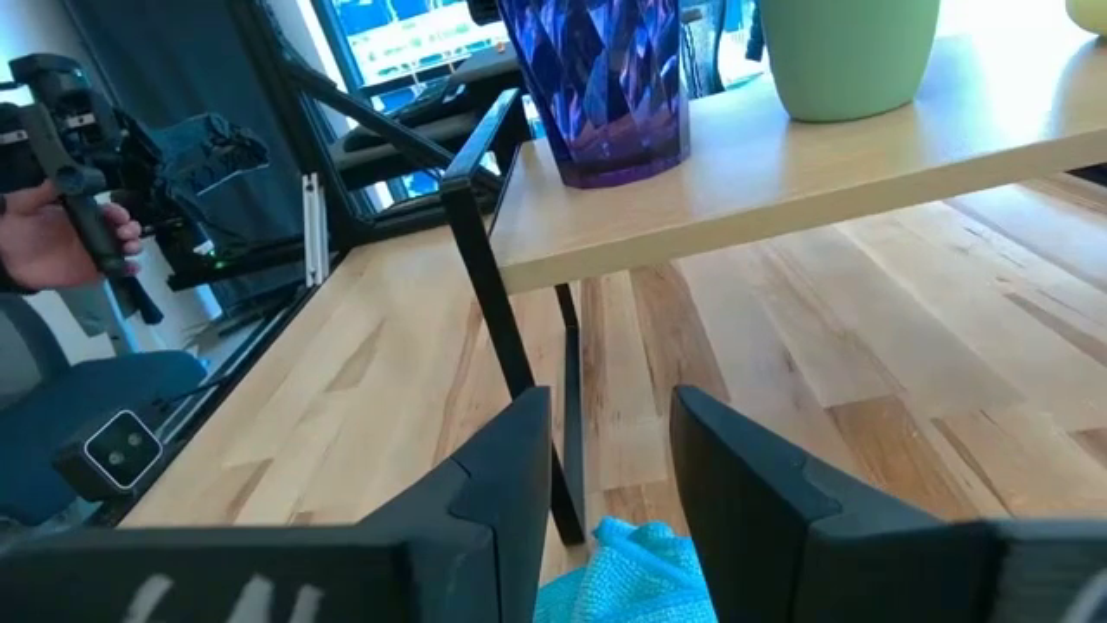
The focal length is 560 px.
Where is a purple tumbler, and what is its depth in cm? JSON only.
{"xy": [597, 45], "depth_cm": 21.5}
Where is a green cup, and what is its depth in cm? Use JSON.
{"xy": [848, 44], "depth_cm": 21.9}
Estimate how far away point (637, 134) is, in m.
0.233
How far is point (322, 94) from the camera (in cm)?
68.1
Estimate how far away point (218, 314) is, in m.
3.150
